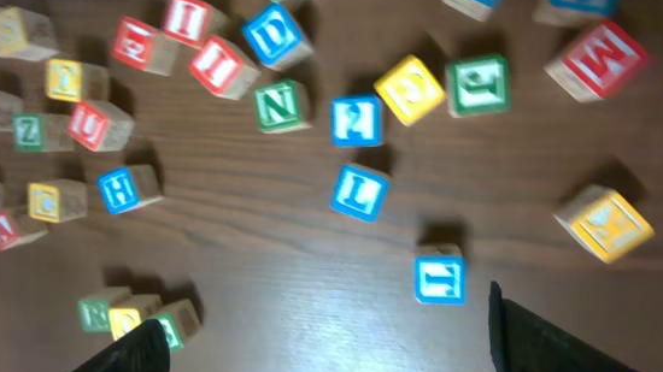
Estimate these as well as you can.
Turn this photo 90° to the right: does the blue block near column 356, row 110 end up above or below the cube near column 604, row 57? above
If the gripper sweeps from the far left of the camera view to the far right, does it pass the yellow block near column 409, row 89 after or before passing its current position? after
As a shutter curtain closes across the frame starting from the left, which is hidden last, the blue block near column 356, row 110 or the cube near column 604, row 57? the cube
